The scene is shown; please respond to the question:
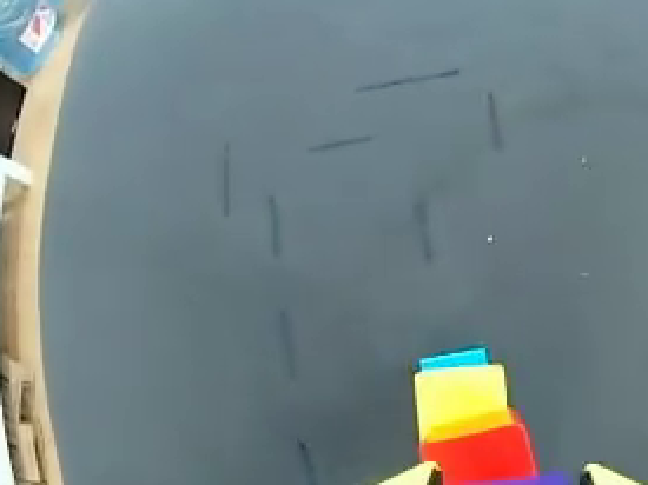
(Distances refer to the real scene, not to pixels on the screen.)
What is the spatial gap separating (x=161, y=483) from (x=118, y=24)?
0.35 meters

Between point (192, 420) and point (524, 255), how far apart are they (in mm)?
216

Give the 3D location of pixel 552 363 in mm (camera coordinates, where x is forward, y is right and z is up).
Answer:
(223, 112, -61)

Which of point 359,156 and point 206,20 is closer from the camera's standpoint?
point 359,156

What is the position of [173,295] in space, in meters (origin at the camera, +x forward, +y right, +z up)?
(0.301, -0.097, -0.030)

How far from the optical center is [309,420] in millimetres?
259

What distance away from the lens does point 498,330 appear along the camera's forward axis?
0.772 ft

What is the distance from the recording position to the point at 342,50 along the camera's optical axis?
0.984 ft

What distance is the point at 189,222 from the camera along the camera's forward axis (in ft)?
1.01

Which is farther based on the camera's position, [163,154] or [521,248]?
[163,154]

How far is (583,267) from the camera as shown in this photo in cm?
22.7

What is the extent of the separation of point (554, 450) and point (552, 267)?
96mm

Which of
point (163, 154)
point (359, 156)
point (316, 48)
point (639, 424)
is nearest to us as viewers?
point (639, 424)

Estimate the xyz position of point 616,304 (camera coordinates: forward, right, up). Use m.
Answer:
(0.218, 0.146, -0.031)

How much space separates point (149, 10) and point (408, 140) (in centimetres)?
26.8

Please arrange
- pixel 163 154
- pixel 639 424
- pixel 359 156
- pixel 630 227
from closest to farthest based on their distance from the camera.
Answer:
pixel 639 424 < pixel 630 227 < pixel 359 156 < pixel 163 154

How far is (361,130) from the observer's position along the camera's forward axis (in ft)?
0.93

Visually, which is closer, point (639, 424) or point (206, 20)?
point (639, 424)

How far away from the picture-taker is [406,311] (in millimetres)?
253

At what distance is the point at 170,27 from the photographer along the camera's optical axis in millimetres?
358

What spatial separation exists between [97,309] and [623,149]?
34.8 cm

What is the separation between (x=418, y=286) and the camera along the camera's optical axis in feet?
0.83

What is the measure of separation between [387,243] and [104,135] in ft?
0.79
